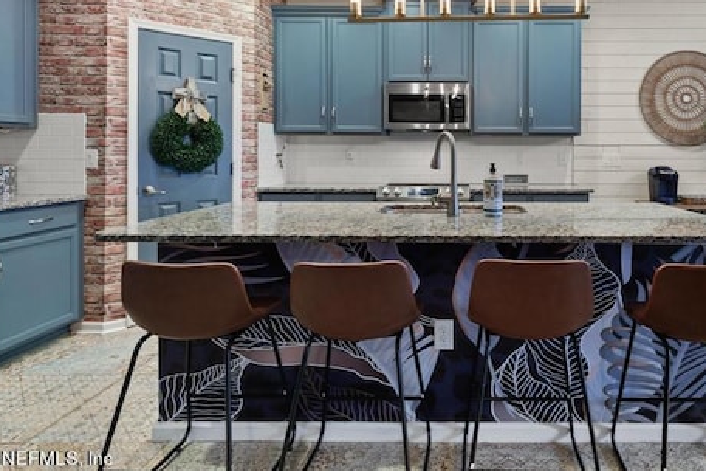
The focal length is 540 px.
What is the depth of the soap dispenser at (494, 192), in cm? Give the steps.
Edge pixels: (493, 162), (493, 216)
Physical span ≈ 24.0 cm
Span in pixels = 216 − 162 = 54 px
Depth = focal length × physical span ÷ span in pixels = 540 × 24.0 ÷ 54 = 240.0 cm
